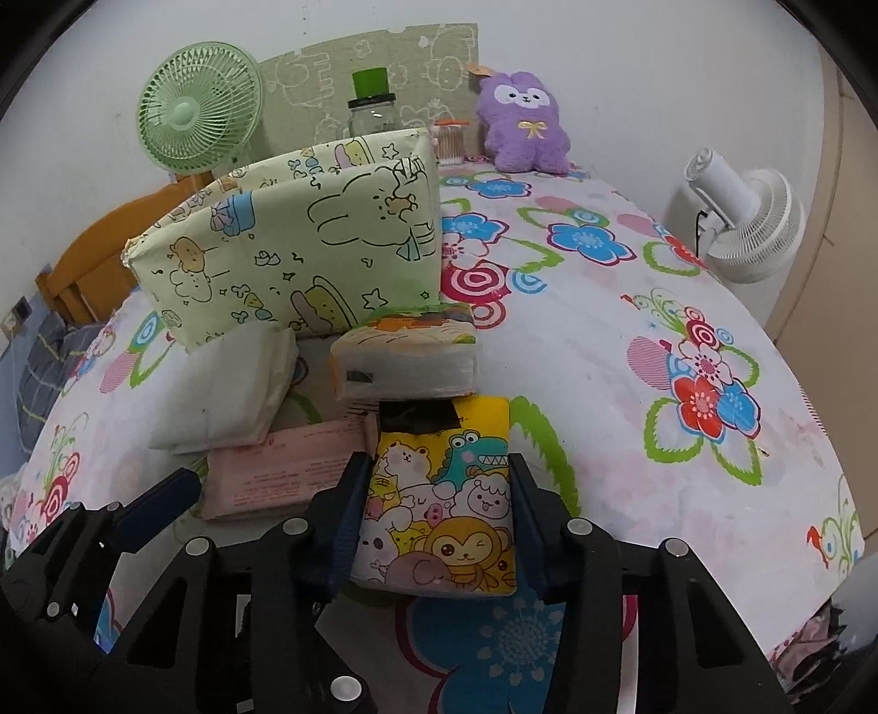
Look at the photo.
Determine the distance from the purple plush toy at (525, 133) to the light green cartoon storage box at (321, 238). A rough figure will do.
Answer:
~17 inches.
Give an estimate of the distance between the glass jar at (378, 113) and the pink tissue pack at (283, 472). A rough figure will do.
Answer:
~19 inches.
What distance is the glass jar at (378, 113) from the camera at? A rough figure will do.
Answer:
~15 inches.
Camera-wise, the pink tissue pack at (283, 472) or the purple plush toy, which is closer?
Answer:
The pink tissue pack.
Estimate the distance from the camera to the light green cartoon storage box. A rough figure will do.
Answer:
~6 inches.
